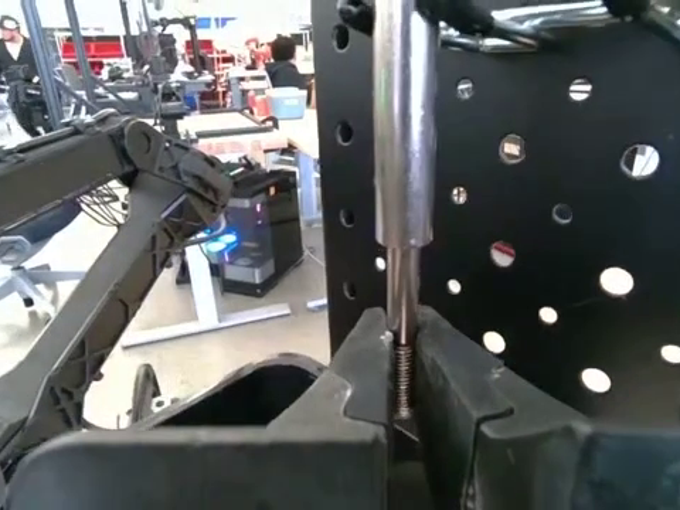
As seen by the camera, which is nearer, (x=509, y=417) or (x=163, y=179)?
(x=509, y=417)

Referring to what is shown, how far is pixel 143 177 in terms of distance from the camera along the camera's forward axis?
38.3cm

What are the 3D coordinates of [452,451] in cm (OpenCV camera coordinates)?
(1.8, 3.2, 7.4)

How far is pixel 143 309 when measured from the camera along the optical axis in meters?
2.256

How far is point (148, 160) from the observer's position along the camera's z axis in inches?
14.80

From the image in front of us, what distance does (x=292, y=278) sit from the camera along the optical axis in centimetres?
250.3

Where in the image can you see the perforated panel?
(584,213)

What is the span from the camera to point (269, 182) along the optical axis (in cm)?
237.9

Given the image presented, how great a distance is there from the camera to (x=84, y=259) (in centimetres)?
238.7

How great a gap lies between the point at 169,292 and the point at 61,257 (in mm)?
605

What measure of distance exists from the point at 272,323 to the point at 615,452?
213.3 cm

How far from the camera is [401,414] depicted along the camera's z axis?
94mm

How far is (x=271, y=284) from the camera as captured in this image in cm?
241.8

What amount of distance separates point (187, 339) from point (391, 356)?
2109 millimetres

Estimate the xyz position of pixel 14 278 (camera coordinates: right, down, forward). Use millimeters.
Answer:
(-1555, 112, 2235)

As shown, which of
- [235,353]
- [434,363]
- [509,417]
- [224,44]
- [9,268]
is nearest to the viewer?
[509,417]

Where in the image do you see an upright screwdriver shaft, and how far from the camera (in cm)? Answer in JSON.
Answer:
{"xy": [400, 213], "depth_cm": 8.7}

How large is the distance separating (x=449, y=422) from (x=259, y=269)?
2.292 m

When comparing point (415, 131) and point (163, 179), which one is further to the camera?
point (163, 179)
